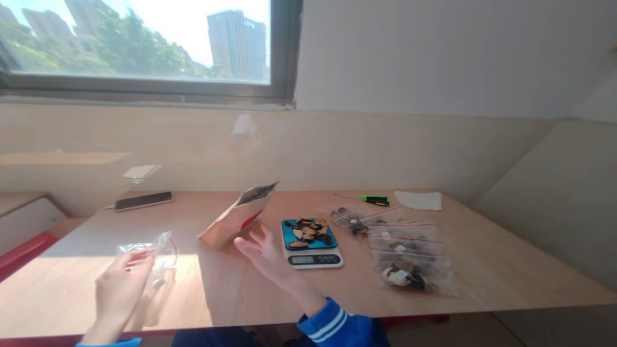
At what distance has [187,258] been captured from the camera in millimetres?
379

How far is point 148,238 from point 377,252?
56.1 centimetres

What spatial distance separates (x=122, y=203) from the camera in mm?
532

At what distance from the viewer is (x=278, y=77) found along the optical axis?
0.551 metres

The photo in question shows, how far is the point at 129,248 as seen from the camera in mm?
323

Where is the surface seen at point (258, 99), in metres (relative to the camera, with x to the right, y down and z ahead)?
(-0.146, -0.276, 0.562)

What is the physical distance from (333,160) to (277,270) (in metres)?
0.810

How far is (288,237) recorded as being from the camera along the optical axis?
45.8 cm

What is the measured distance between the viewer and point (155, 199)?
582 mm

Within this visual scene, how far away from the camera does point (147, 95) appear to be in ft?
1.682

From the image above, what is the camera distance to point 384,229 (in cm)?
49.4

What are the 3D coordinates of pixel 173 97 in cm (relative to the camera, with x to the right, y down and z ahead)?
(-37.7, -28.1, 52.4)

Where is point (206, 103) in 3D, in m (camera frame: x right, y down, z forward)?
(-0.291, -0.262, 0.542)

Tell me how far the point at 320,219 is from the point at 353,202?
19.3 centimetres

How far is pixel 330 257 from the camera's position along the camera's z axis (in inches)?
16.66

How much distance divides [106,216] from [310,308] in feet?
2.084
